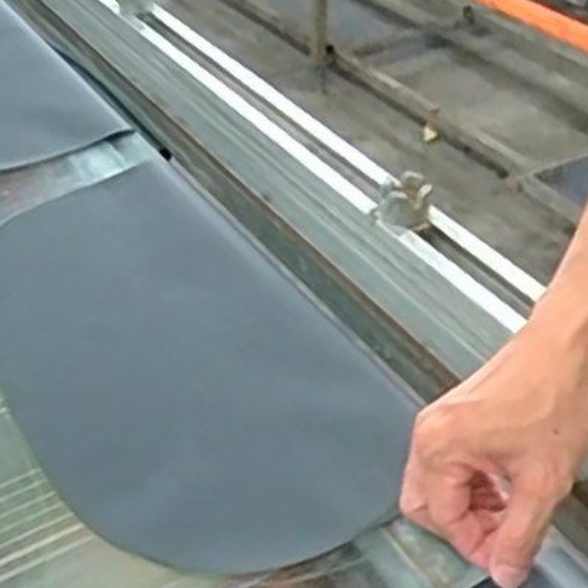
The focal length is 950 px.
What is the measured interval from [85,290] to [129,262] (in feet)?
0.144

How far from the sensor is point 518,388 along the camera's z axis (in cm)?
50.0

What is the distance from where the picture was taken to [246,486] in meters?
0.589

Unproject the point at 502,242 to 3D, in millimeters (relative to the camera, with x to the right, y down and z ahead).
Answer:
(450, -114, 2117)

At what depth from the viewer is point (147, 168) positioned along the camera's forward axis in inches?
33.76

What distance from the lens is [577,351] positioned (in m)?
0.494

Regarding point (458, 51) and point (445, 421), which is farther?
point (458, 51)

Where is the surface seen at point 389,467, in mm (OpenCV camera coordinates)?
(57, 105, 586)

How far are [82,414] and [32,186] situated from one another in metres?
0.282

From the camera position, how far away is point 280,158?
0.867 m

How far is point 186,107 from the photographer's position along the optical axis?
930mm

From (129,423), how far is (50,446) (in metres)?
0.054

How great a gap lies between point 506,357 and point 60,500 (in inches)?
10.81

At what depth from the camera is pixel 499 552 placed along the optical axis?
1.676 feet

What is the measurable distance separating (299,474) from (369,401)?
0.070 meters

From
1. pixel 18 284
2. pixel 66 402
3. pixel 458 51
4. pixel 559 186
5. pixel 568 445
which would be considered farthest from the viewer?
pixel 458 51

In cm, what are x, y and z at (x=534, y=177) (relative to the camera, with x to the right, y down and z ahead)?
(49.3, -24.1, 201.4)

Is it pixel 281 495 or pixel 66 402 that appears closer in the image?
pixel 281 495

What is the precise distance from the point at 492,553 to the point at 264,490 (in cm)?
14.2

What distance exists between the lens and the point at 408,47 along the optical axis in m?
2.733

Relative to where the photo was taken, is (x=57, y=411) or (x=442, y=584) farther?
(x=57, y=411)

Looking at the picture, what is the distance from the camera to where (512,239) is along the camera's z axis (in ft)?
6.981

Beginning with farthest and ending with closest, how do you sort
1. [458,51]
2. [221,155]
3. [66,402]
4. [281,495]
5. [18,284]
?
1. [458,51]
2. [221,155]
3. [18,284]
4. [66,402]
5. [281,495]
